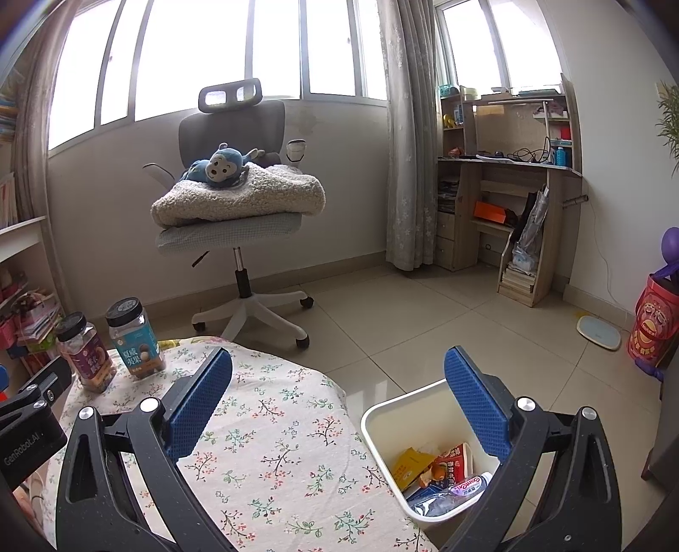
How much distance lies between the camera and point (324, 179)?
1416mm

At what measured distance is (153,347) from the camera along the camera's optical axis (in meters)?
0.436

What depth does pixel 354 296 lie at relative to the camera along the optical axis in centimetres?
134.3

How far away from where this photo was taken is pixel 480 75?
1.282m

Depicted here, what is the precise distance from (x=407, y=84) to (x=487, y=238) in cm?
115.5

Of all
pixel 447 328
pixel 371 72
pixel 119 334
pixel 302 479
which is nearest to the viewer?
pixel 302 479

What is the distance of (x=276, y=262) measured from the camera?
1444 mm

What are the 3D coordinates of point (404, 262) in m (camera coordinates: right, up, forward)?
(0.374, 0.090, 1.491)

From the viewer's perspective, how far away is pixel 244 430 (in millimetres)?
341

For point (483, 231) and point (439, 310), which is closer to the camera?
point (439, 310)

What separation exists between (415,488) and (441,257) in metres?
1.452

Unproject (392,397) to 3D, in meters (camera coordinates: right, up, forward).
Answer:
(0.158, -0.358, 0.713)

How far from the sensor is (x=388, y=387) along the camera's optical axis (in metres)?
0.754

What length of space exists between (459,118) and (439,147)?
293 millimetres

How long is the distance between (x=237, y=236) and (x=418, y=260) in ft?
3.673

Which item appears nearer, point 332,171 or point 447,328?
point 447,328

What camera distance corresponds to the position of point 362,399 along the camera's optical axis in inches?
28.08

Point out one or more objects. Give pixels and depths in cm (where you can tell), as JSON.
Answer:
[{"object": "wooden desk", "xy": [509, 212], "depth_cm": 130.5}, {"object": "tube", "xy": [469, 487]}, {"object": "red bucket", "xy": [652, 336]}, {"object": "white bin", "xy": [384, 418], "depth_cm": 38.2}]
